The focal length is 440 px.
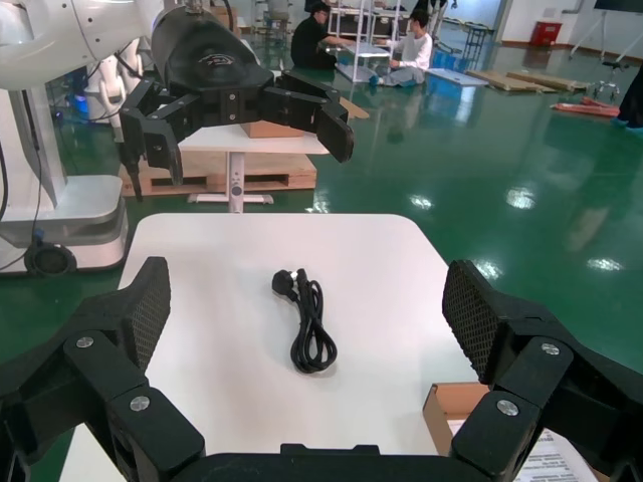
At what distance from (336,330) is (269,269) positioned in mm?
183

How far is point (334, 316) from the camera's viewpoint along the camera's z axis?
68.4 cm

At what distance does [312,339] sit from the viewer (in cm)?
63.2

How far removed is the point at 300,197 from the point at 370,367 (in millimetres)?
2127

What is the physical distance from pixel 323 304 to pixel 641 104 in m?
4.620

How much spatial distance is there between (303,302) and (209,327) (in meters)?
0.147

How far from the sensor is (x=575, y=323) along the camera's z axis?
73.60 inches

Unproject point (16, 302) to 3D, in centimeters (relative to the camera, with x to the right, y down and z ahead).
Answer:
(-124.7, 25.3, 167.6)

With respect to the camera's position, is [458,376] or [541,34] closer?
[458,376]

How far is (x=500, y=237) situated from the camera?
239.5cm

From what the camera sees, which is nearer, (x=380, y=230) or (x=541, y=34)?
(x=380, y=230)

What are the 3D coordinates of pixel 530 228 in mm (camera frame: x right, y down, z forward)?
(1134, -68, 2490)

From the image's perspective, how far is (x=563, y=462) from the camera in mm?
488

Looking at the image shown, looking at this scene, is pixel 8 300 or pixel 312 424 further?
pixel 8 300

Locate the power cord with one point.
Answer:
(308,320)

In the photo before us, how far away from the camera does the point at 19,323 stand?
158.9cm

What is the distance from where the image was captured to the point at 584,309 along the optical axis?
1944mm

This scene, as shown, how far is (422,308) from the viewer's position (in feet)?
2.336
